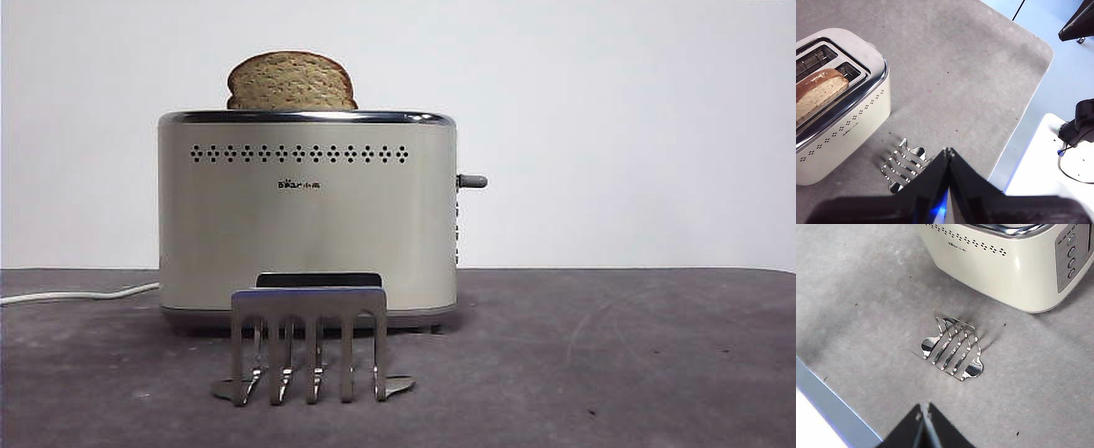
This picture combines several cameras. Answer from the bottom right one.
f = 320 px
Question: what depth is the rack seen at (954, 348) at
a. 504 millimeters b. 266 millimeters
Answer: a.

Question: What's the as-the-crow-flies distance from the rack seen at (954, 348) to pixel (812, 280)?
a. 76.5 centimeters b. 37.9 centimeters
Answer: b.

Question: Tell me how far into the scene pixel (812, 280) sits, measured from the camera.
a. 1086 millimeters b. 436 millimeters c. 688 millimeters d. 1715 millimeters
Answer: c.

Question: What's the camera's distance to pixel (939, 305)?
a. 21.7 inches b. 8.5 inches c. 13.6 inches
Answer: a.

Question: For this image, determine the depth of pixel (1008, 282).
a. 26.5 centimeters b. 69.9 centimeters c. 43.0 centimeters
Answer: c.

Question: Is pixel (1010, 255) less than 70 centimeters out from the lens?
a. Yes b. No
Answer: a.

